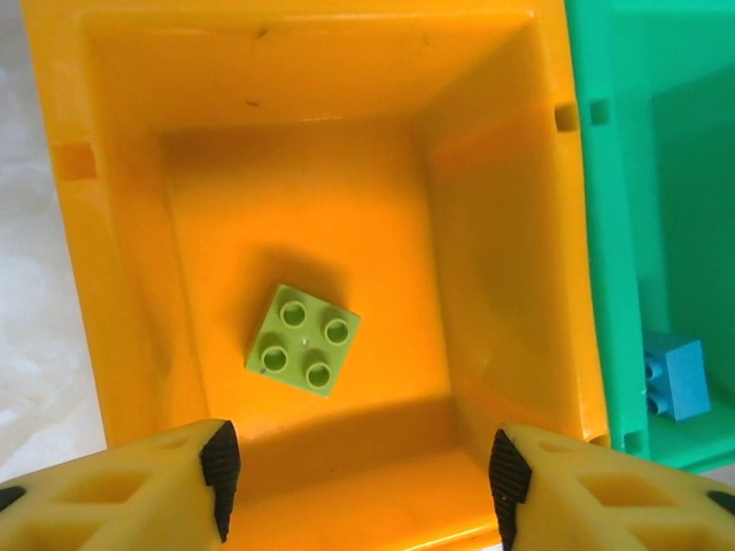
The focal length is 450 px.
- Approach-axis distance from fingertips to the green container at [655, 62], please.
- 106 millimetres in the pointing direction.
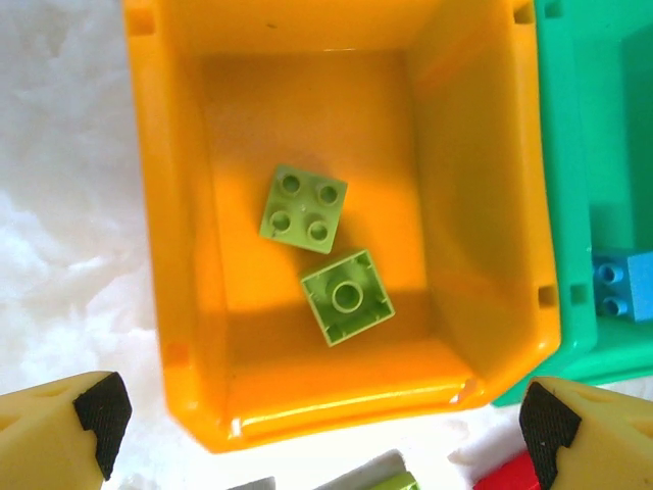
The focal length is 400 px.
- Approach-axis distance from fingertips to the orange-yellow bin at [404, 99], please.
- 135 millimetres in the pointing direction.
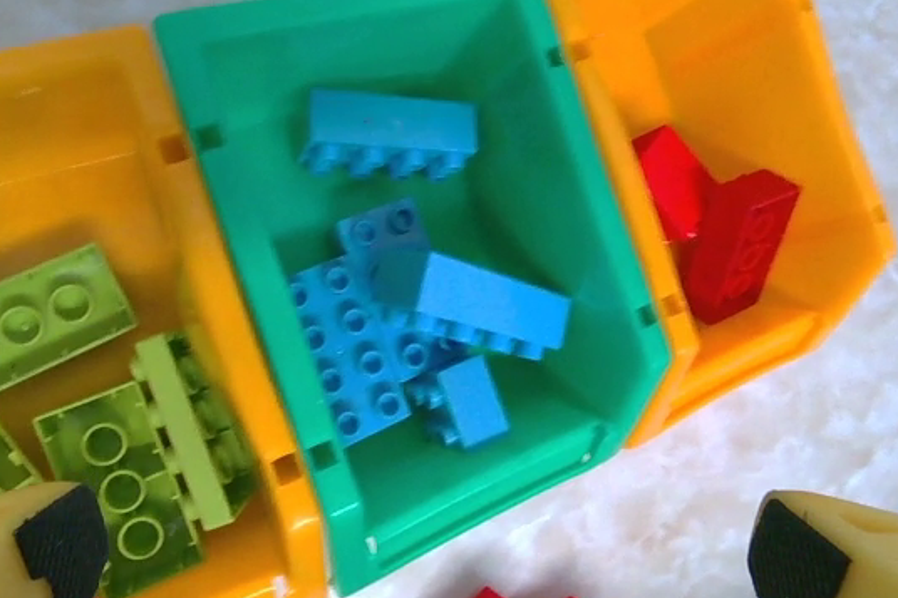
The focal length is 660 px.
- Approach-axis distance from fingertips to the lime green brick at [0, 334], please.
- 110 millimetres in the pointing direction.
